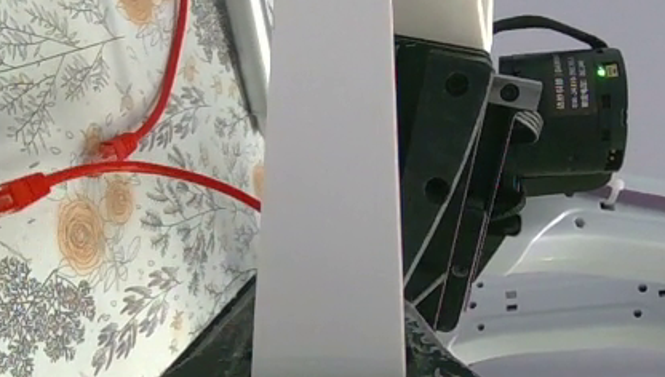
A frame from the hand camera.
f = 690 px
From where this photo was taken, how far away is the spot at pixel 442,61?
Approximately 21.5 centimetres.

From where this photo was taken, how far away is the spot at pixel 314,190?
Approximately 11.1 centimetres.

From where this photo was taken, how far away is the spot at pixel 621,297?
Approximately 46.8 centimetres.

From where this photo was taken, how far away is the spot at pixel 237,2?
Approximately 56.7 centimetres.

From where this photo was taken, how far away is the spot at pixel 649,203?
Approximately 38.0 centimetres.

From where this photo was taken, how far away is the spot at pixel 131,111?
Approximately 43.5 centimetres.

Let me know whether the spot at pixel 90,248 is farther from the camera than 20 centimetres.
Yes.

